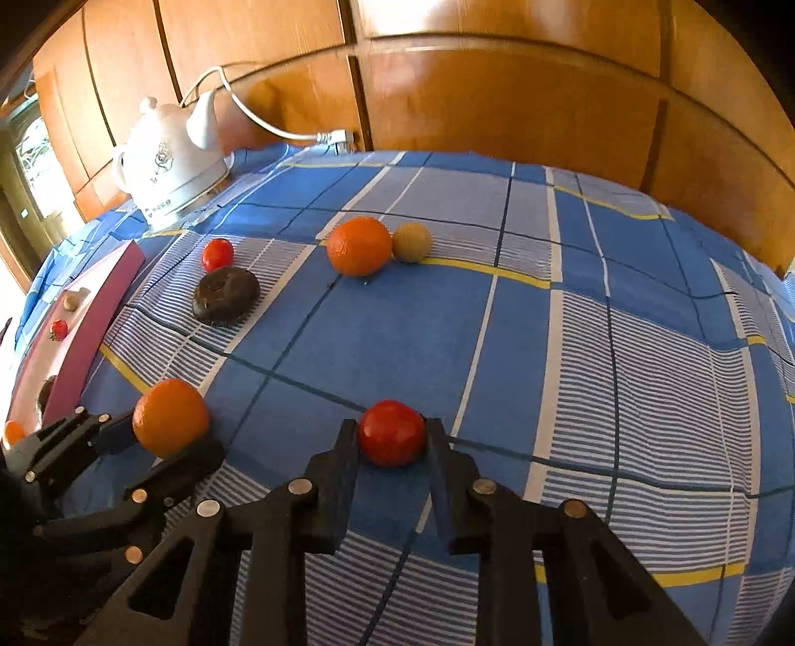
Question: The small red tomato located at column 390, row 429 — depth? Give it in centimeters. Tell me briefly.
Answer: Estimated at 10.7 cm.

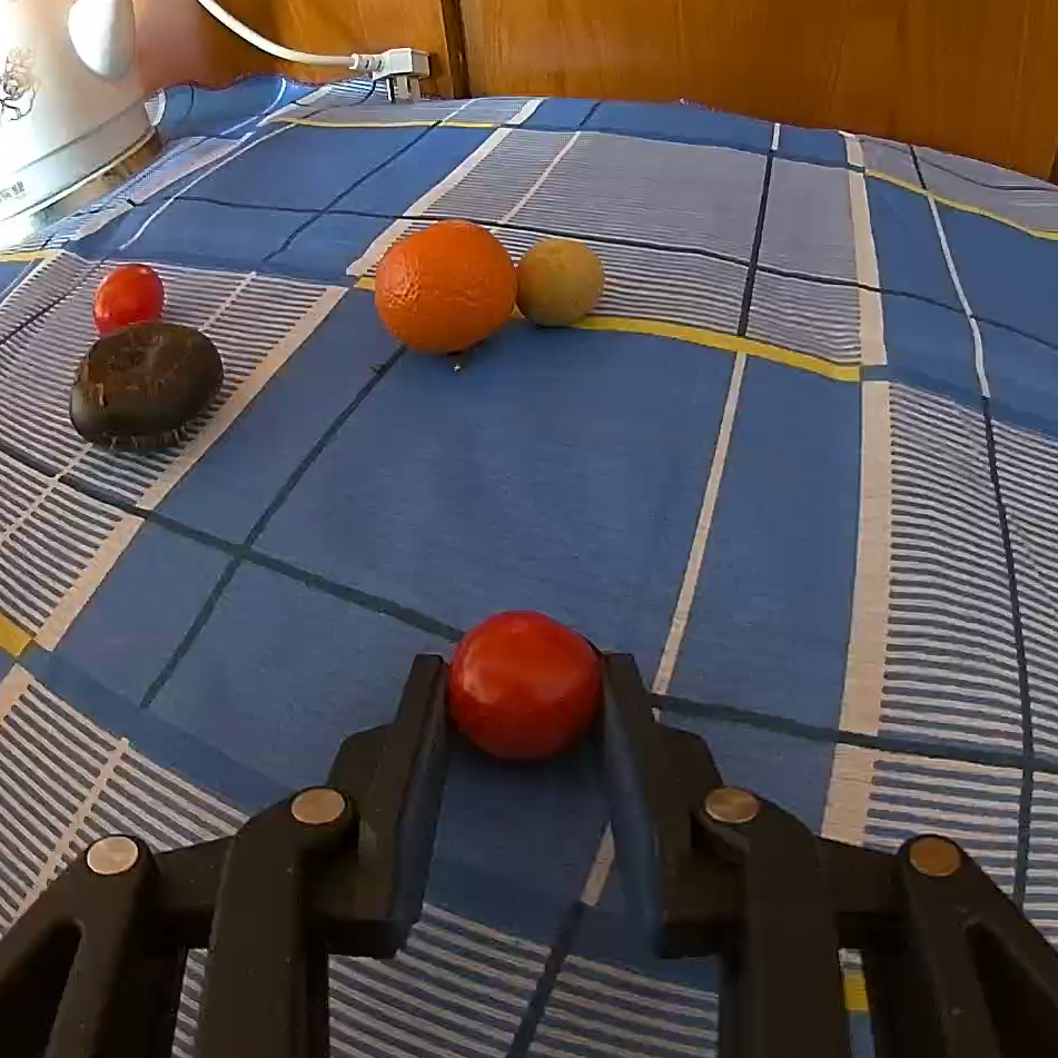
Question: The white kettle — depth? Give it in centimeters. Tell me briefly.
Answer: Estimated at 26.3 cm.

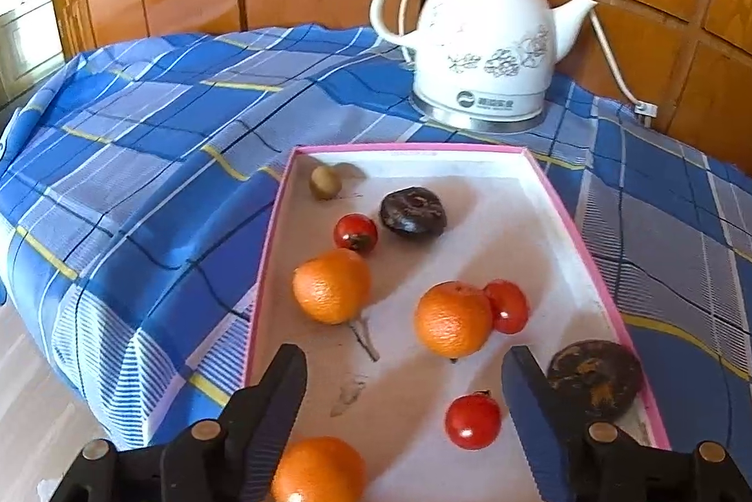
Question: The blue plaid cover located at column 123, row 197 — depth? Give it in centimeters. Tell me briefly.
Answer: Estimated at 29.1 cm.

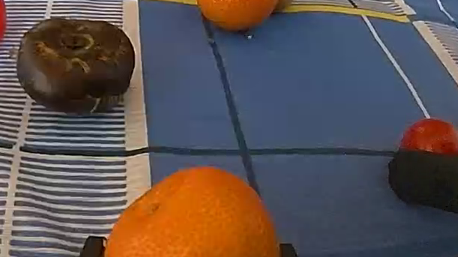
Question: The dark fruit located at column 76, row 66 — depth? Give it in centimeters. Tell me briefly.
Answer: Estimated at 14.7 cm.

